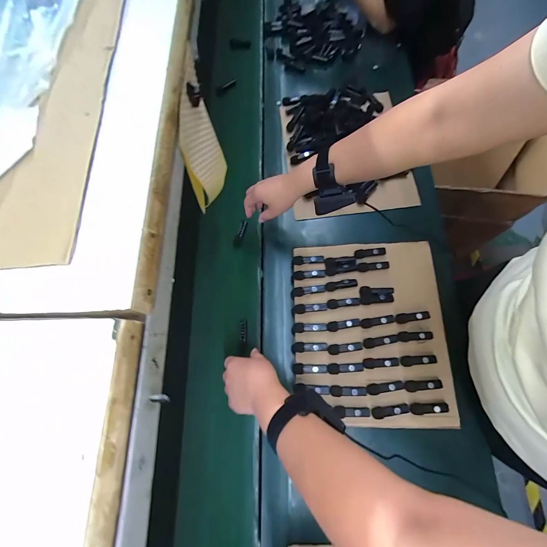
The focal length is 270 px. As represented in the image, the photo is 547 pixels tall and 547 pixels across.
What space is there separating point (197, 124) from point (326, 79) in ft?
2.314

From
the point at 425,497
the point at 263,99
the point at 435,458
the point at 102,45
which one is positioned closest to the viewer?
the point at 102,45

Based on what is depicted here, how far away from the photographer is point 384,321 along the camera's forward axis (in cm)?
53.0

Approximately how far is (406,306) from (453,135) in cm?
32.6

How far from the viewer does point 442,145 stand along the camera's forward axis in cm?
33.1

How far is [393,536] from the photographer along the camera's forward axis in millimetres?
197

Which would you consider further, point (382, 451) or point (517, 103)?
point (382, 451)

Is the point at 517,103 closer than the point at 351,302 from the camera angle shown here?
Yes

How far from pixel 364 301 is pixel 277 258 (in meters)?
0.216

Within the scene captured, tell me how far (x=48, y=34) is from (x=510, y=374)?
0.593 meters

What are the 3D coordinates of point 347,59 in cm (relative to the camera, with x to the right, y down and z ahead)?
(21.1, -60.8, 77.4)

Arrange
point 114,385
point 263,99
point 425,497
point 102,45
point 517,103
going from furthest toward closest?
1. point 263,99
2. point 517,103
3. point 425,497
4. point 102,45
5. point 114,385

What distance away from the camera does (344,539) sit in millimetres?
218

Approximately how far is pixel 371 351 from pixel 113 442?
18.70 inches

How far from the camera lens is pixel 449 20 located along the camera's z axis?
816 millimetres

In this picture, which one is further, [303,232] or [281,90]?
[281,90]

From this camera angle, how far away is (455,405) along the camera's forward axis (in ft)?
1.603

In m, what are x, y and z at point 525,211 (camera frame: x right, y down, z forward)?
(0.691, -0.170, 0.747)

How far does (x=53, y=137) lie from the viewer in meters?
0.188

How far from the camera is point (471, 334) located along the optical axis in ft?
1.474

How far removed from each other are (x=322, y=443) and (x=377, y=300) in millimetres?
324

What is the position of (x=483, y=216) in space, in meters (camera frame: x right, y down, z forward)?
(0.613, -0.166, 0.796)

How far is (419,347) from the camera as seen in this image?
1.691ft
